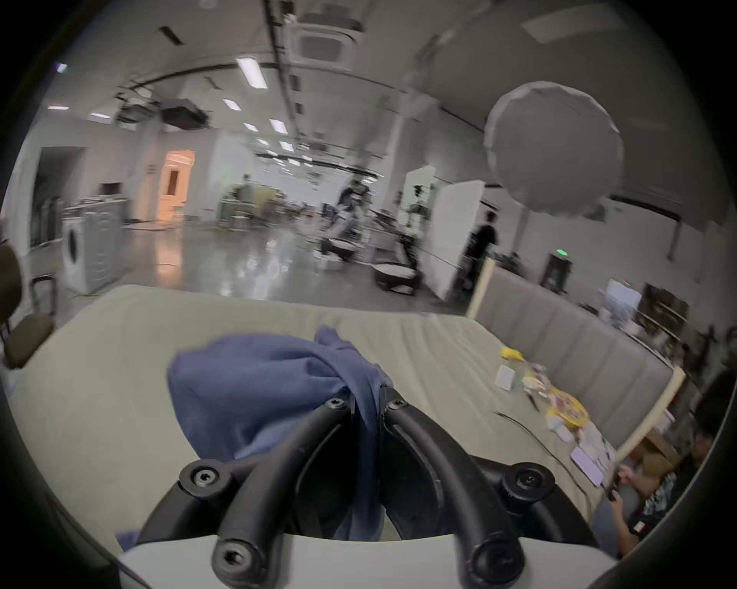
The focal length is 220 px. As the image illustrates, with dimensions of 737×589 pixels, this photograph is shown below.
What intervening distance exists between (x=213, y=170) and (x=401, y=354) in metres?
7.245

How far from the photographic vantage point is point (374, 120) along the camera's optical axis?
5782mm

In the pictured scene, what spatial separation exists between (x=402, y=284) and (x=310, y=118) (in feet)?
23.832

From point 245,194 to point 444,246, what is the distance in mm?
5176

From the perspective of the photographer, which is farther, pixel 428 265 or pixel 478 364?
pixel 428 265

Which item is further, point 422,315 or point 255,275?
point 255,275

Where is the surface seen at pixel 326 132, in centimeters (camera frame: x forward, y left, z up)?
(618.6, 149.5, 569.8)

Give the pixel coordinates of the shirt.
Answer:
[254,381]

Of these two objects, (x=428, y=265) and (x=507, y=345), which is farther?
(x=428, y=265)

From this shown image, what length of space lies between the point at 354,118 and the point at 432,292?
665.5 centimetres

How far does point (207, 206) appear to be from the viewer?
16.357 ft

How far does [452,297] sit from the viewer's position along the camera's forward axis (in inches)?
118.96

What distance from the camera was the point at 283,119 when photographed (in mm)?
5141

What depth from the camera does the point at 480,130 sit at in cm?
556.5

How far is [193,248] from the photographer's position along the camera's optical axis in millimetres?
3051

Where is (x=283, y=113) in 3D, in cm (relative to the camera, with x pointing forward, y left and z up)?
(493.2, 265.6, 569.6)

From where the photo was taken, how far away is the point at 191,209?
4.773 m

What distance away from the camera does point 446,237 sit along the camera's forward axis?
3.105m
